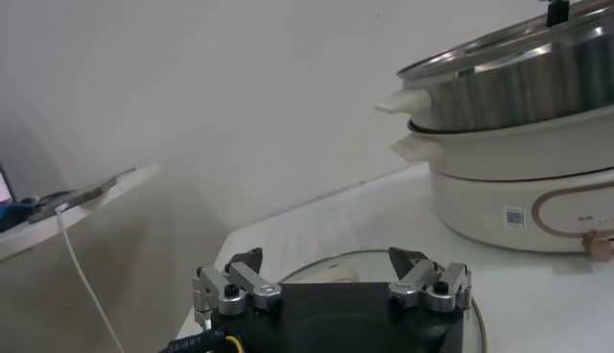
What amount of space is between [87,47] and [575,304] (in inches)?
33.73

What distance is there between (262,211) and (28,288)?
2.089 ft

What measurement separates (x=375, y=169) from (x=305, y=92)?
0.226 m

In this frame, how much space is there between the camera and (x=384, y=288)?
6.66 inches

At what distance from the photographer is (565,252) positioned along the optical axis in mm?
305

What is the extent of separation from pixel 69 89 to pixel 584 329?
2.899 ft

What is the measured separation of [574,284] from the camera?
28.0 cm

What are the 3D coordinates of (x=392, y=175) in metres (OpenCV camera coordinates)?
(0.188, -0.015, 0.693)

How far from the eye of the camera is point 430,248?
404 millimetres

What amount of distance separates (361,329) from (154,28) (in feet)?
2.291

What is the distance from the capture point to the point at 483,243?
0.375 meters

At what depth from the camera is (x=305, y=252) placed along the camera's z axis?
1.671 ft

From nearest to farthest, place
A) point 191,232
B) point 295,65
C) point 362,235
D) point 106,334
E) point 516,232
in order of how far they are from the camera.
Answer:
point 516,232, point 362,235, point 295,65, point 191,232, point 106,334

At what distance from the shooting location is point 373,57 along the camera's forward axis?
2.102 ft

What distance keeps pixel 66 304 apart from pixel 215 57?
732 mm

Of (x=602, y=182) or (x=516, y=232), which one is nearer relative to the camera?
(x=602, y=182)

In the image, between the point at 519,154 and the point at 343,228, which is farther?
the point at 343,228

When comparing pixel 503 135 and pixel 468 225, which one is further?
pixel 468 225

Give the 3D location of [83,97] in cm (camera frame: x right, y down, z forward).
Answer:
(-47.3, -17.9, 66.5)

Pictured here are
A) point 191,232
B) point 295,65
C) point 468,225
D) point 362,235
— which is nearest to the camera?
point 468,225

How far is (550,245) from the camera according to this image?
30.7cm

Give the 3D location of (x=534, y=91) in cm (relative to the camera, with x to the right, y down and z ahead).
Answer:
(18.9, -7.5, 26.1)

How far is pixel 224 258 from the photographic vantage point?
60.4cm
